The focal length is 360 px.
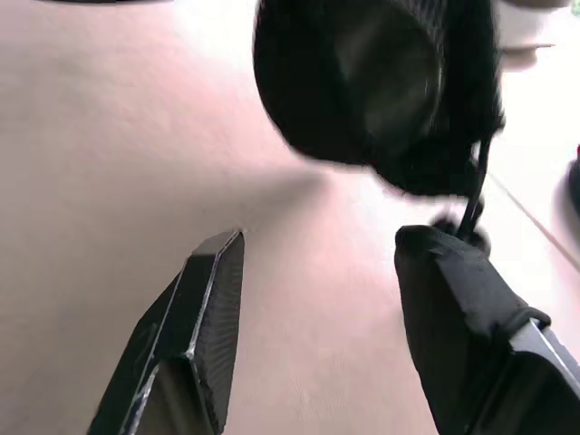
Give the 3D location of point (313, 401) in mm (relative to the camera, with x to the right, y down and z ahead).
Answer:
(11, 69, 137)

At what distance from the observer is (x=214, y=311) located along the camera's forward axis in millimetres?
67

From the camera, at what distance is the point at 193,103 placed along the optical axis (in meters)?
0.244

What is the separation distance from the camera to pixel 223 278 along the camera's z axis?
0.074 m

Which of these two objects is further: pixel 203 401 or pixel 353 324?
pixel 353 324

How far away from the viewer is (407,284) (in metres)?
0.088

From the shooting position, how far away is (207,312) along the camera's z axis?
0.063 meters

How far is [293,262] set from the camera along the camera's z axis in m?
0.180

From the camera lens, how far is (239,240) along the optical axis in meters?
0.092

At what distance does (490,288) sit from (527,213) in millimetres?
206

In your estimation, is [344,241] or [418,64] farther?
[344,241]

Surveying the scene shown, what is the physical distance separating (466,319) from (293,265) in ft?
0.397

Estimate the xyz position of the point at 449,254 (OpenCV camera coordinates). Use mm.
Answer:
(33, 7, 72)

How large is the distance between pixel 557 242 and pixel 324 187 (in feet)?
0.483

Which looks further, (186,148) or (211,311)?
(186,148)

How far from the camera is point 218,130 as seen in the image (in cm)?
23.1

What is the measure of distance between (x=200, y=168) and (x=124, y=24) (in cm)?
17.6
